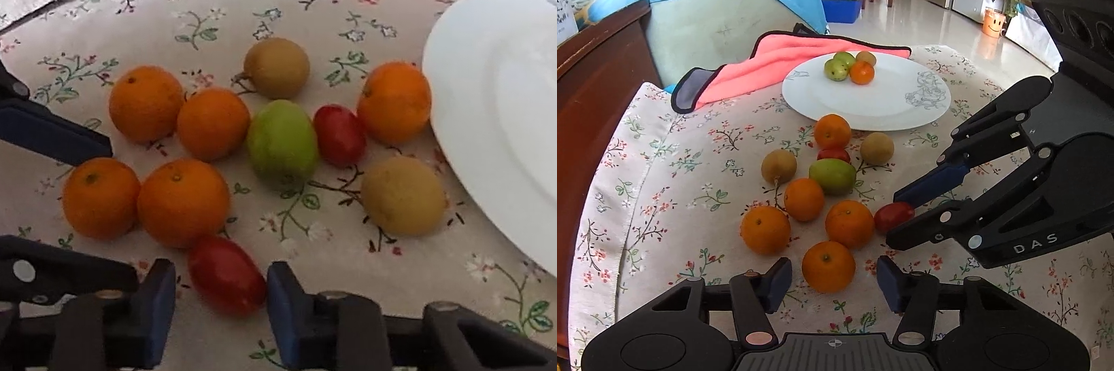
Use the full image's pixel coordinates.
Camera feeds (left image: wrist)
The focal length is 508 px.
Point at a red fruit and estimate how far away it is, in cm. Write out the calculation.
Location: (228, 274)
Opposite edges: (199, 240), (252, 314)
Size in pixels = sqrt((252 - 199)^2 + (314 - 240)^2) = 91 px
Actual size: about 3.0 cm
Distance from the camera = focal length * actual size / size in pixels = 508 * 3.0 / 91 = 16.7 cm
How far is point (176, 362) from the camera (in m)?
0.159
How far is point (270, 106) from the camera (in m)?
0.194
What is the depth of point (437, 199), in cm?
16.1
